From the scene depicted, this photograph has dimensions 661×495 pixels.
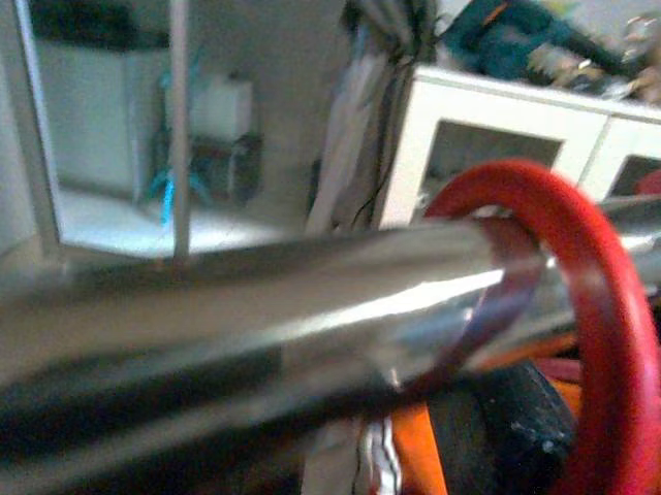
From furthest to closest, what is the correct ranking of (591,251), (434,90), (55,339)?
(434,90) → (591,251) → (55,339)

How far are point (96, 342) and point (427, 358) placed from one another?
57 millimetres

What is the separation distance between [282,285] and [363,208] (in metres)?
0.841

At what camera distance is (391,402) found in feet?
0.266

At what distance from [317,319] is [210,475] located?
0.098 feet

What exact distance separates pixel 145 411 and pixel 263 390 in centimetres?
1.7

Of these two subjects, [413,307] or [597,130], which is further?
[597,130]

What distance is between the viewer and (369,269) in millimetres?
81

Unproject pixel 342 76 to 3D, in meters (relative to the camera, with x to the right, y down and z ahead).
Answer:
(0.028, -0.426, 1.034)

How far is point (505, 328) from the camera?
8.7 centimetres

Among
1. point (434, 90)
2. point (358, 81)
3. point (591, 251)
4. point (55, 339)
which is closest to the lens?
point (55, 339)

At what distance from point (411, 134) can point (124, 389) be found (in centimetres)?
75.9

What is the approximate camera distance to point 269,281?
2.95 inches

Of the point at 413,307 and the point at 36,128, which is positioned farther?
the point at 36,128

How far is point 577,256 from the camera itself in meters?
0.087

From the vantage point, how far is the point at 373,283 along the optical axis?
8.0cm

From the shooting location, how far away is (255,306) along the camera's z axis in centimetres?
7.1

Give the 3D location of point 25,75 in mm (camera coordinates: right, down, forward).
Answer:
(-781, -444, 1066)

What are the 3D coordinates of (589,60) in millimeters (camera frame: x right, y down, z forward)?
(519, -379, 830)

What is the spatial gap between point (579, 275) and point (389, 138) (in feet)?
2.425

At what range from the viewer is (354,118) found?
1.014 m

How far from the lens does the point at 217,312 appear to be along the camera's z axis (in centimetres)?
6.9

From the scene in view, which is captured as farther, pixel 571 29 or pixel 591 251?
pixel 571 29
